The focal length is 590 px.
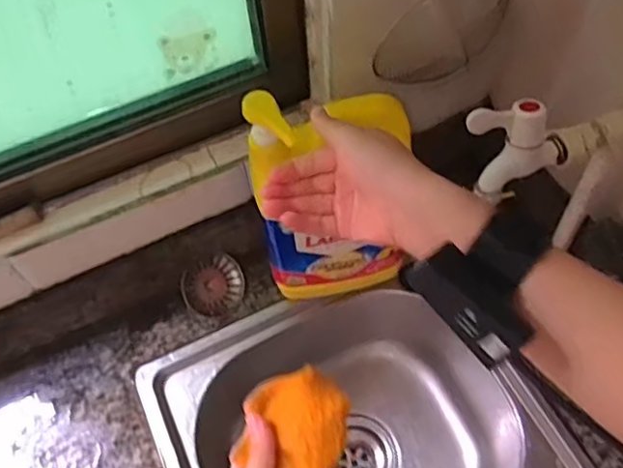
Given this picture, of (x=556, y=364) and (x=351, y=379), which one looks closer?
(x=556, y=364)

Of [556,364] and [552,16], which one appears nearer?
[556,364]

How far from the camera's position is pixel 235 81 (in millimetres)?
626

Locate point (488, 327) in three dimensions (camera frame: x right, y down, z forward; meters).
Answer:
(0.095, 0.050, 0.320)

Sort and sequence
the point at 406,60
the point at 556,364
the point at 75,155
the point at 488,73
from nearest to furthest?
the point at 556,364, the point at 406,60, the point at 75,155, the point at 488,73

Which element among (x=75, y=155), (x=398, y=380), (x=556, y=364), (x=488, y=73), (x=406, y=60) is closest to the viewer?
(x=556, y=364)

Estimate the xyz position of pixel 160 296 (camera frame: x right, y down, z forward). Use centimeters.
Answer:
(-17.7, 7.3, 69.9)

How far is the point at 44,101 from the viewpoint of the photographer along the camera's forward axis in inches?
22.23

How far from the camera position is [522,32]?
0.62 metres

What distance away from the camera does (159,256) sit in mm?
660

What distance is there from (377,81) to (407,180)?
8.87 inches

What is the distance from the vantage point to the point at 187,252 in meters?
0.68

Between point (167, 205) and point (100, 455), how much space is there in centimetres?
27.2

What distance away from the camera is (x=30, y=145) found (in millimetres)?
589

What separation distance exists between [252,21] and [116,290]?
330 mm

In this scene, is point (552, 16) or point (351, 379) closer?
point (552, 16)

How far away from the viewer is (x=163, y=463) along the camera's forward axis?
61.7cm

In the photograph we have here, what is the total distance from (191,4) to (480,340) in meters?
0.41

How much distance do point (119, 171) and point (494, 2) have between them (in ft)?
1.34

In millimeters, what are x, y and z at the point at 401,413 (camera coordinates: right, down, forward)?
(121, 242, 805)

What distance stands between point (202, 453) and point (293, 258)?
231mm

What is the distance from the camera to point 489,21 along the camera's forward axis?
21.17 inches

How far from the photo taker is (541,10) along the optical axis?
23.17 inches
